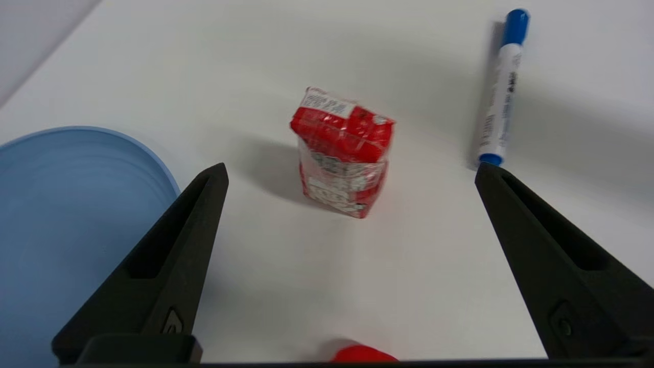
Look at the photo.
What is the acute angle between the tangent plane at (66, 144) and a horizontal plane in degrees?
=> 48°
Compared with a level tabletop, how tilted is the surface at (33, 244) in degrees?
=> 3°
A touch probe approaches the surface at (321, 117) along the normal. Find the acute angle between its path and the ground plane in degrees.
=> 87°
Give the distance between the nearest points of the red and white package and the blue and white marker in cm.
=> 7 cm
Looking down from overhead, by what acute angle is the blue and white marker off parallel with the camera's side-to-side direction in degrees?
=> 71°
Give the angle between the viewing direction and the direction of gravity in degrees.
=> 22°
